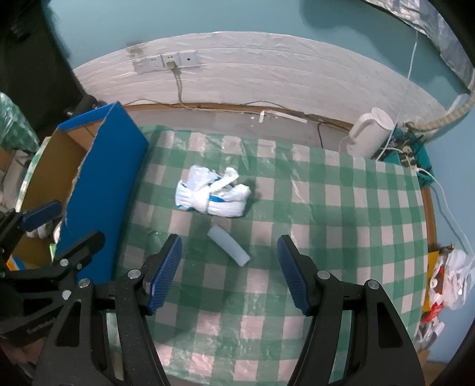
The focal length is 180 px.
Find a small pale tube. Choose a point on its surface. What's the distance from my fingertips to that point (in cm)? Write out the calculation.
Where the fingertips would meet: pixel (231, 242), depth ≈ 12.9 cm
Small pale tube: pixel (220, 236), depth ≈ 24.3 cm
Forward = object depth - fingertip depth = 24.3 - 12.9 = 11.4 cm
Right of the fingertips ≈ -1.4 cm
Down from the fingertips ≈ 2.3 cm
Distance = sqrt(forward^2 + right^2 + down^2) = sqrt(11.4^2 + (-1.4)^2 + 2.3^2) = 11.7 cm
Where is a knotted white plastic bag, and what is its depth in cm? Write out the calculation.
Position in the image: (207, 192)
Edges: (209, 213), (216, 173)
Apparent span = sqrt((216 - 209)^2 + (213 - 173)^2) = 41 px
Physical span ≈ 5.6 cm
Distance from the camera = focal length * physical span / apparent span = 180 * 5.6 / 41 = 24.6 cm
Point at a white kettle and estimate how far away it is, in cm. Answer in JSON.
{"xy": [373, 128], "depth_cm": 51.3}
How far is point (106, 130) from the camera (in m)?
0.197
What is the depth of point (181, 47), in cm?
56.2
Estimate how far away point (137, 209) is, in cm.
25.8
